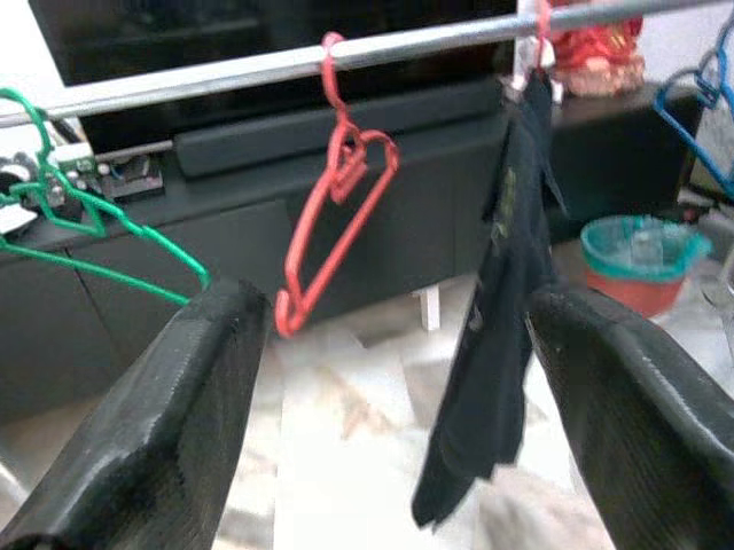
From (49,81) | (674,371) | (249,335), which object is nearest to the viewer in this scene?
(674,371)

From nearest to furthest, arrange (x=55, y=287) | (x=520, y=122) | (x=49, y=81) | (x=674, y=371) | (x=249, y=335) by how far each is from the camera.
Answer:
1. (x=674, y=371)
2. (x=249, y=335)
3. (x=520, y=122)
4. (x=55, y=287)
5. (x=49, y=81)

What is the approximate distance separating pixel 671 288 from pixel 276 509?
0.948m

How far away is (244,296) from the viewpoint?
88mm

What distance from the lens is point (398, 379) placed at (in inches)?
45.38

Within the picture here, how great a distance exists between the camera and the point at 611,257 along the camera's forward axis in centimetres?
115.5

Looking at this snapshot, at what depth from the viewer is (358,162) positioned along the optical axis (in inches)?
18.05

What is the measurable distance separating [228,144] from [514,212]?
2.268 ft

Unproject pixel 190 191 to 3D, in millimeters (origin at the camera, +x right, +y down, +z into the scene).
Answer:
(-343, -153, 896)

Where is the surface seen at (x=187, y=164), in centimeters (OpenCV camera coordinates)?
(-35.6, -21.1, 91.5)

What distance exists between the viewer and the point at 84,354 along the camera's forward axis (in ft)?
2.842

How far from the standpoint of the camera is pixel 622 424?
0.225ft

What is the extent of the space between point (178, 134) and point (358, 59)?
650 mm

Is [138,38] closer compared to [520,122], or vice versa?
[520,122]

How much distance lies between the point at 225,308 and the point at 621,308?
0.067 metres

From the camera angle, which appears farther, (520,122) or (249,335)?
(520,122)

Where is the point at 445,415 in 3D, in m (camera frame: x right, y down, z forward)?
(0.080, 0.151, 0.494)

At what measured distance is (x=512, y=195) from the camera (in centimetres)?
40.7

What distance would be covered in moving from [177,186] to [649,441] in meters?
0.976

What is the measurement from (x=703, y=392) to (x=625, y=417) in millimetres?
11

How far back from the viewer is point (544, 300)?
0.096 m

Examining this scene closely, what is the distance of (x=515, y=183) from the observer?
0.407 metres

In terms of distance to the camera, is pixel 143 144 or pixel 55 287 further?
pixel 143 144
